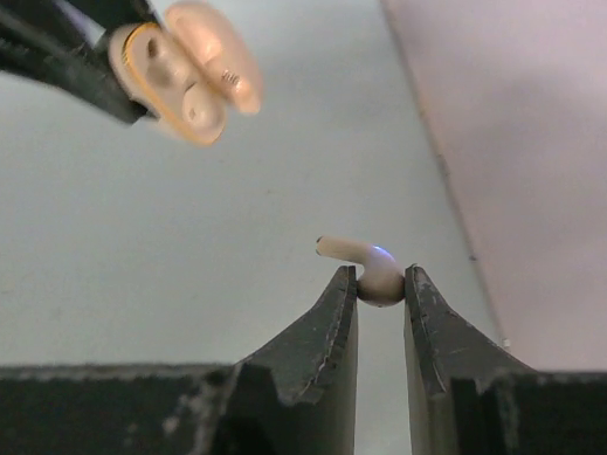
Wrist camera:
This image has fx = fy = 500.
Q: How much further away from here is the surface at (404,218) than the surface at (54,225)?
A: 189 millimetres
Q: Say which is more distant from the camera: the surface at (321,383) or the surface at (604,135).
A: the surface at (604,135)
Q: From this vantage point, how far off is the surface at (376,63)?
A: 626 millimetres
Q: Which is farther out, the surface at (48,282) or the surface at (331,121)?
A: the surface at (331,121)
